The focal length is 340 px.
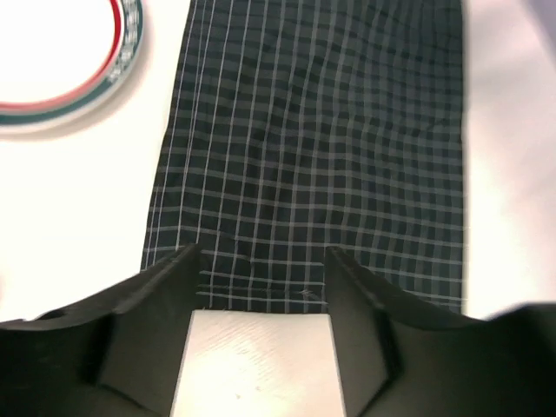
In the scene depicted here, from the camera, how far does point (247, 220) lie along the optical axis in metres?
0.290

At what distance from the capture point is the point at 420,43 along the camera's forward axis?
0.354 meters

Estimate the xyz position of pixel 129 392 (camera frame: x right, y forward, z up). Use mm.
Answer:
(-34, 79, -42)

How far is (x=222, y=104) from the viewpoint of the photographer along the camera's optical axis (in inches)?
11.76

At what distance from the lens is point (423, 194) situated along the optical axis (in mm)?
329

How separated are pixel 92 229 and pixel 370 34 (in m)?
0.319

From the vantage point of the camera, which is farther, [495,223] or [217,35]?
[495,223]

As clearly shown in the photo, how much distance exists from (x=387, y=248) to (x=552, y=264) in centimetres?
20.1

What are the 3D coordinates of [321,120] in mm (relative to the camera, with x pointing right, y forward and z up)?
(44, 317, 88)

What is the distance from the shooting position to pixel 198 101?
0.967 ft

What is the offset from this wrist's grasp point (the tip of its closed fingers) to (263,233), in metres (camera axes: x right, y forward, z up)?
(-0.004, 0.141, 0.001)

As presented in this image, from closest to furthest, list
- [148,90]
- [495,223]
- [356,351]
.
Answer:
[356,351]
[148,90]
[495,223]

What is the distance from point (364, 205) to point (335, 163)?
0.153 ft

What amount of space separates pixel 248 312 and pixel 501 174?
30.5 centimetres

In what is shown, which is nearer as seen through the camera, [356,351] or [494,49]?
[356,351]

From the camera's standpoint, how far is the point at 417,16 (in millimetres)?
359

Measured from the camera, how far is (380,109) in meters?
0.333

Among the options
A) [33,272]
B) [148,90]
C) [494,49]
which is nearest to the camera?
[33,272]

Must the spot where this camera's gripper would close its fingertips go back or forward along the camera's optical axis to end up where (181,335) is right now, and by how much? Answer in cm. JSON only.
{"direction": "back", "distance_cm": 2.8}

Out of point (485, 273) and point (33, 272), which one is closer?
point (33, 272)

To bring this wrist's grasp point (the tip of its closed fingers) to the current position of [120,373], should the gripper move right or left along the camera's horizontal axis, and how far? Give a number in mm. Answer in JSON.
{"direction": "left", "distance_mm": 28}

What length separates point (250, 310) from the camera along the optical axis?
28.2cm

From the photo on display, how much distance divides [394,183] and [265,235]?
0.136m

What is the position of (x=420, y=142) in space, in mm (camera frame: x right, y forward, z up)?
(146, 338, 71)

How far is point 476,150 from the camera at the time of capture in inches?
14.13

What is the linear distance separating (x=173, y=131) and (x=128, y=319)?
0.235 m

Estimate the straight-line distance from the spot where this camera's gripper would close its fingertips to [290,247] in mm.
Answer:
146
